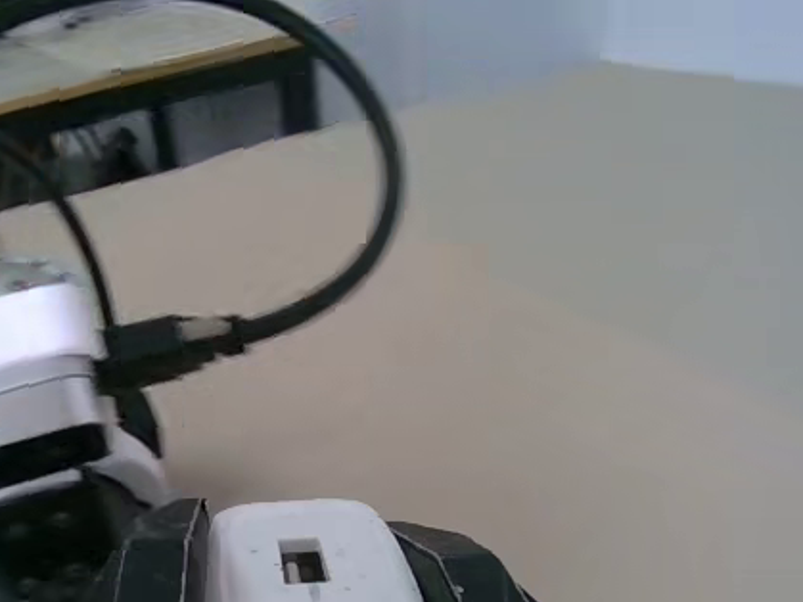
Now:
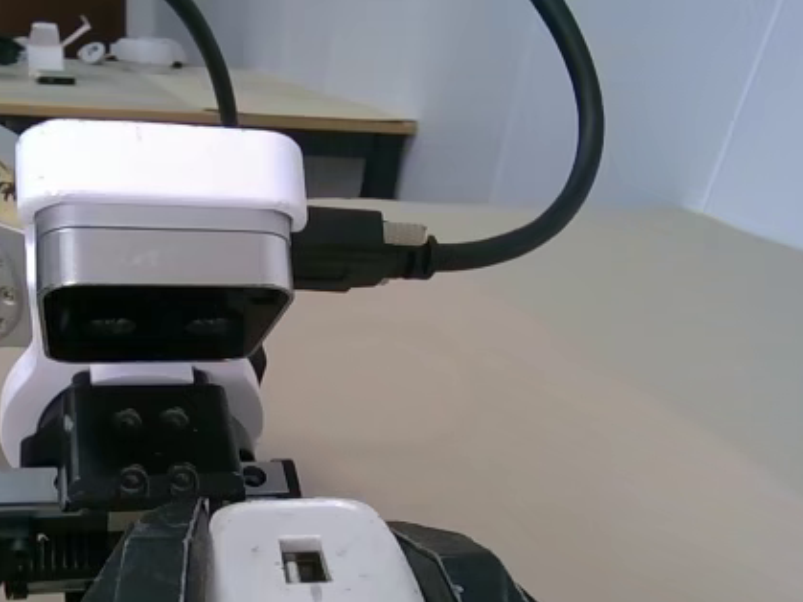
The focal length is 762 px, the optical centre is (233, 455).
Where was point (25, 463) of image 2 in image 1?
out of view
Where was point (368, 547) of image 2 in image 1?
on the gripper
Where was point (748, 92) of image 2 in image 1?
out of view
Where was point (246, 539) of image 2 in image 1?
on the gripper
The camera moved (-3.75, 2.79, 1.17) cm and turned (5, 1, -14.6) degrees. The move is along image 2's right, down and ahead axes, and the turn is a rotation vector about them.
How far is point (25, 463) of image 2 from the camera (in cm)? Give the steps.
Match in image 1: out of view, so can't triangulate
Depth by eye ≈ 18.4 cm
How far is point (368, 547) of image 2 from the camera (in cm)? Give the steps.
Match in image 1: it moves with the camera, so can't triangulate
Depth by eye ≈ 8.3 cm
